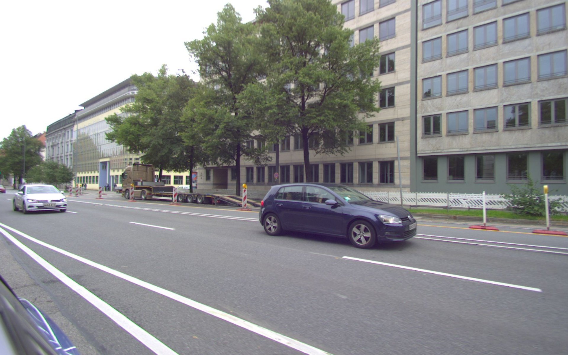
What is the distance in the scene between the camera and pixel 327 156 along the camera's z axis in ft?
97.9

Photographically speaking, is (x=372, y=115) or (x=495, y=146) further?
(x=372, y=115)

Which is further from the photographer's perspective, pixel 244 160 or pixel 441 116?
pixel 244 160

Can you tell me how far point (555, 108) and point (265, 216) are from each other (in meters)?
25.8

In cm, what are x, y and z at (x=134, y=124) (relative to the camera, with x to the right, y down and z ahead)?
(-1677, -585, 3418)

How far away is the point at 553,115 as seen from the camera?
23.2 m

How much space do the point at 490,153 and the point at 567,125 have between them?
4291 mm

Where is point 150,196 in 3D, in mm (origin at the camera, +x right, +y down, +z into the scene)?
(-12992, 1988, 29636)

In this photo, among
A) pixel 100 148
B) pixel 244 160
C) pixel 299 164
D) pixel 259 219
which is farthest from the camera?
pixel 100 148

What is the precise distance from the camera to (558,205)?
47.6 feet

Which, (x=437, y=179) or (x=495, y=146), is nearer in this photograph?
(x=495, y=146)

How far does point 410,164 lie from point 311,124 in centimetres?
1001

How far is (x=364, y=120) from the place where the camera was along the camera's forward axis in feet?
72.6

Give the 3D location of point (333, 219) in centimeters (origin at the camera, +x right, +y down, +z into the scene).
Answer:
(127, 97, 694)

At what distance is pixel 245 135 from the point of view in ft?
93.8

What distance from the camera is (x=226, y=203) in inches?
934

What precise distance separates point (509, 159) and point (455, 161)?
6.60m

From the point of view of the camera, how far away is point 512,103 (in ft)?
66.5

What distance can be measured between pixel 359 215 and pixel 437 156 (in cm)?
1988

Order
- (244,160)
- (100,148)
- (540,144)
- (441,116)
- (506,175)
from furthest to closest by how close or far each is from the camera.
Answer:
(100,148), (244,160), (441,116), (506,175), (540,144)

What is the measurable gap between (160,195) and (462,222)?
2546cm

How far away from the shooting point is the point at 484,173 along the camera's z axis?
21.6 metres

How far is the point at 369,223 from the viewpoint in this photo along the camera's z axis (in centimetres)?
710
